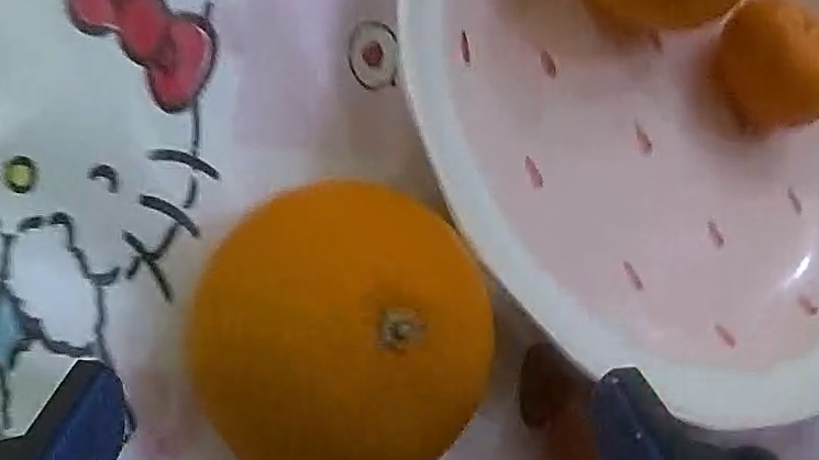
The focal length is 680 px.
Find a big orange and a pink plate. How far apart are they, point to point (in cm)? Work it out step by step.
Big orange: pixel (341, 328), depth ≈ 11.1 cm
Pink plate: pixel (671, 244), depth ≈ 18.0 cm
Difference in the image plane ≈ 9.4 cm
Depth difference = 18.0 − 11.1 = 6.9 cm
Total distance = √(difference in the image plane² + depth difference²) = √(9.4² + 6.9²) = 11.7 cm
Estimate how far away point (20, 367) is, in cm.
12.5
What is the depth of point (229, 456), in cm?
13.8
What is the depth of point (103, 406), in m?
0.100
